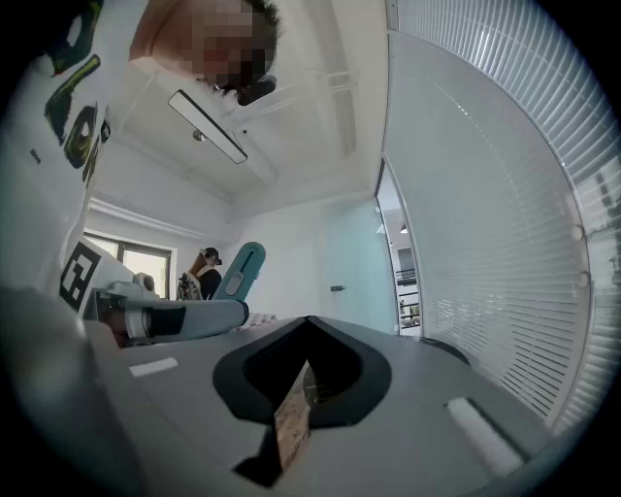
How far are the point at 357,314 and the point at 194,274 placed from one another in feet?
6.607

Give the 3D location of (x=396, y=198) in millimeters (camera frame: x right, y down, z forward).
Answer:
(1343, -735, 2077)

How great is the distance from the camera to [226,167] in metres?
2.372

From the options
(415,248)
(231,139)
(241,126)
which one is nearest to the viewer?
(415,248)

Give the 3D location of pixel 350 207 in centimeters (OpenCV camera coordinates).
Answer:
(62.5, -60.0, 225.1)

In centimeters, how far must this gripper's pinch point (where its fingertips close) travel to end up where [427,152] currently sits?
101.3

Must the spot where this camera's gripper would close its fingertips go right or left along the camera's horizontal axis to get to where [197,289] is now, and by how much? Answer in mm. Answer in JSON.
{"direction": "left", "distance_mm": 1007}

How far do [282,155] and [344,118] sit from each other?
51.10 inches

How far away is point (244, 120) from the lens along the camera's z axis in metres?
1.485

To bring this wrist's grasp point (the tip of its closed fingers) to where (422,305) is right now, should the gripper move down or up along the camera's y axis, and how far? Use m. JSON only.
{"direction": "down", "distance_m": 0.432}

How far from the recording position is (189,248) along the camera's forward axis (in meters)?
2.198

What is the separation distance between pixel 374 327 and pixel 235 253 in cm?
273.5

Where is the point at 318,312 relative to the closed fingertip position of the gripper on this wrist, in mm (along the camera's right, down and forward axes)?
(114, 933, 1930)

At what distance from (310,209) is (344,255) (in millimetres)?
986

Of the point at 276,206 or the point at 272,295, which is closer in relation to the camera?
the point at 272,295

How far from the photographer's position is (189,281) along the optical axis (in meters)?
1.078

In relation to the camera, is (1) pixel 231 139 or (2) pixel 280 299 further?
(2) pixel 280 299

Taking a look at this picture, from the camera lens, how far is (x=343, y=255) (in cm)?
212.1

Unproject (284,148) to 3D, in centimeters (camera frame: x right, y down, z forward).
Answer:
(-48.7, -177.2, 237.8)

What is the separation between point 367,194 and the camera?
222.5 cm

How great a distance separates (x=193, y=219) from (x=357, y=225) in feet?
9.187

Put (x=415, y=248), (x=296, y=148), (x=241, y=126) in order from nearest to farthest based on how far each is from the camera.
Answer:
(x=415, y=248) → (x=241, y=126) → (x=296, y=148)

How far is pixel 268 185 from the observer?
2877 millimetres

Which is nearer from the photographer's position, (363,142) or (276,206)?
(363,142)

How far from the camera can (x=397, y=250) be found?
11.928ft

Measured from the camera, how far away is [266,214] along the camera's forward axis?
2.707 metres

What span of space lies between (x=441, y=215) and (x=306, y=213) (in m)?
2.023
